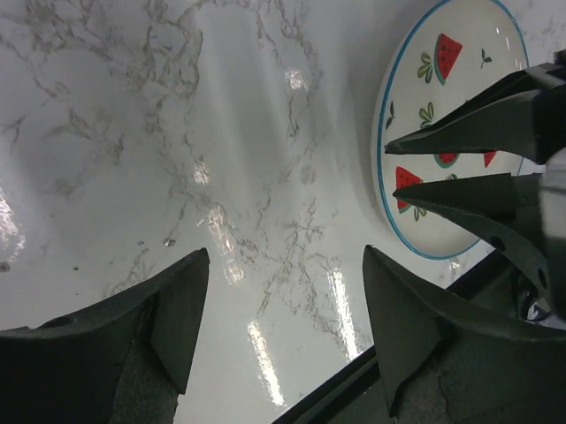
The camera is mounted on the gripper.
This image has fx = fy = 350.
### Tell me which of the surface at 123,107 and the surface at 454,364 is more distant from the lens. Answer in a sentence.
Of the surface at 123,107 and the surface at 454,364, the camera is farther from the surface at 123,107.

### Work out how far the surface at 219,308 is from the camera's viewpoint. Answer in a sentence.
Seen from the camera, the surface at 219,308 lies at a depth of 21.0 centimetres.

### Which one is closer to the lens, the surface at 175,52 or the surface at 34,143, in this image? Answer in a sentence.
Checking the surface at 175,52 against the surface at 34,143, the one with less depth is the surface at 34,143.

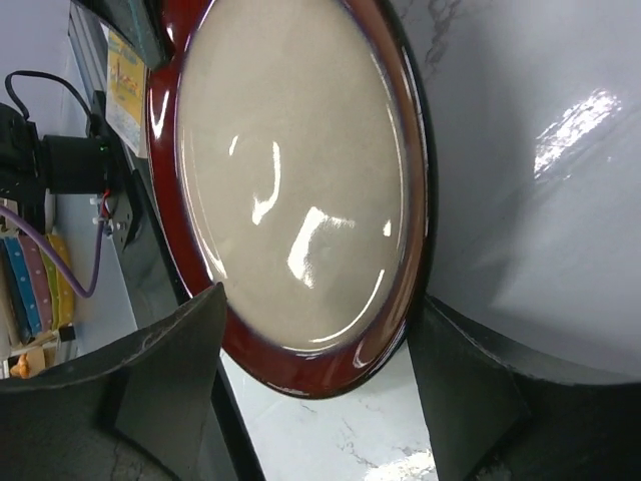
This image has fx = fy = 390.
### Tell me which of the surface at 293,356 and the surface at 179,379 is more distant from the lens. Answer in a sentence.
Of the surface at 293,356 and the surface at 179,379, the camera is farther from the surface at 293,356.

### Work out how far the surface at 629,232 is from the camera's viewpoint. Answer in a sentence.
Seen from the camera, the surface at 629,232 lies at a depth of 10.0 centimetres.

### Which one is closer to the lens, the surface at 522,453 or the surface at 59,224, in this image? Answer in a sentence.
Checking the surface at 522,453 against the surface at 59,224, the one with less depth is the surface at 522,453.

